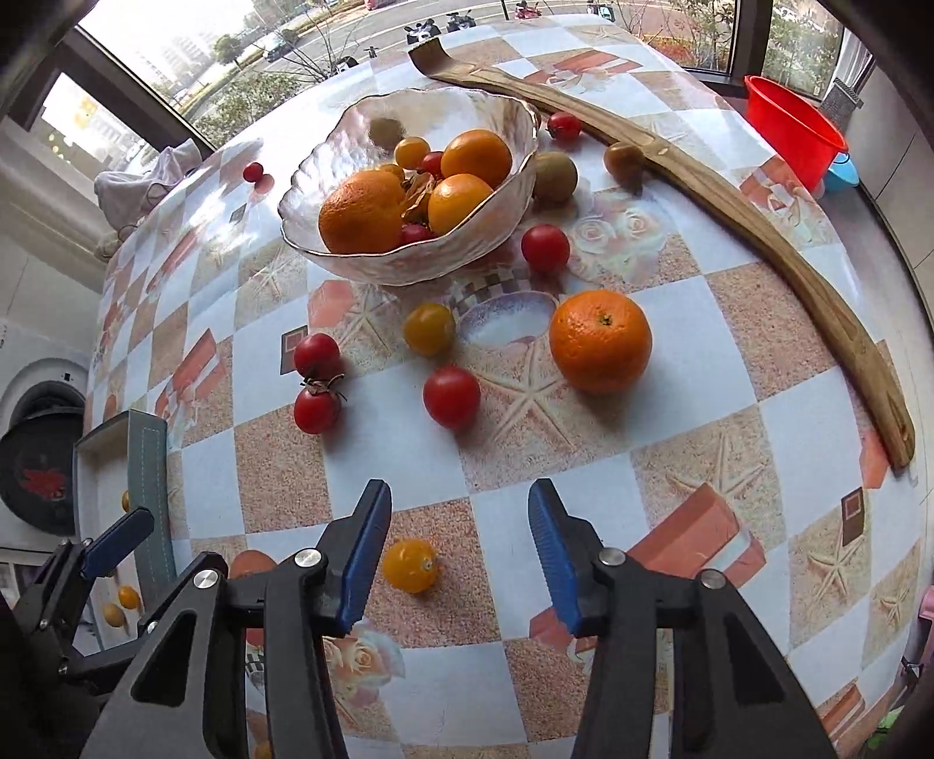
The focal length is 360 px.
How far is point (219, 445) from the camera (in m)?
0.186
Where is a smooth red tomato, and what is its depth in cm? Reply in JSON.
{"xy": [316, 357], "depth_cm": 15.5}
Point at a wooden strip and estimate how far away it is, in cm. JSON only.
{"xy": [614, 127], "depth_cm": 15.0}
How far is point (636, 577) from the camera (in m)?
0.066
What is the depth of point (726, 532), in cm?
10.8
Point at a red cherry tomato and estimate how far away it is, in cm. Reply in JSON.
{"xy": [452, 391], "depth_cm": 13.3}
